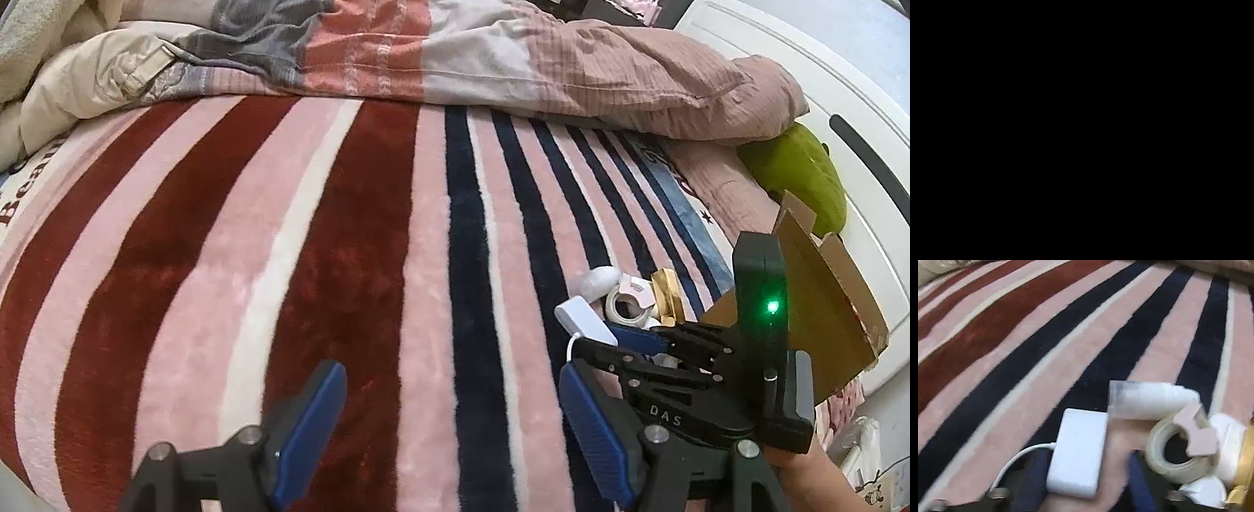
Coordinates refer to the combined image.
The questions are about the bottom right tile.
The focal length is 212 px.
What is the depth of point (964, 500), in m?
0.109
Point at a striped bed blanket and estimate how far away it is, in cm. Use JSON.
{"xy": [1051, 331], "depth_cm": 19.4}
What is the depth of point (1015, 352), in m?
0.181
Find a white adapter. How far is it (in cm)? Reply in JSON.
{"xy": [1078, 455], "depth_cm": 11.3}
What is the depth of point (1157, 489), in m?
0.083
